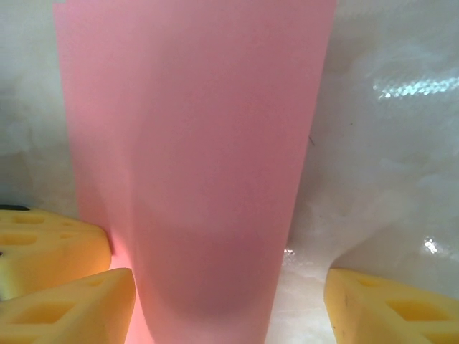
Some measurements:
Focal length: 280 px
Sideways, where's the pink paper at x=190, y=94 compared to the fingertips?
1.2 centimetres to the left
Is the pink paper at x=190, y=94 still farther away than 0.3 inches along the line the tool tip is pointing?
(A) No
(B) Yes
B
